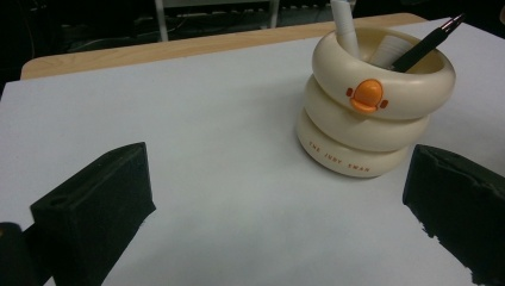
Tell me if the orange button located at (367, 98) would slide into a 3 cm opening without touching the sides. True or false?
true
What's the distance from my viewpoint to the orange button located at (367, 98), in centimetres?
16.4 cm
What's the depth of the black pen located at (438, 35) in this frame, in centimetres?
18.6 cm
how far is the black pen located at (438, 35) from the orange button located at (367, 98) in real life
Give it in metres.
0.083 m
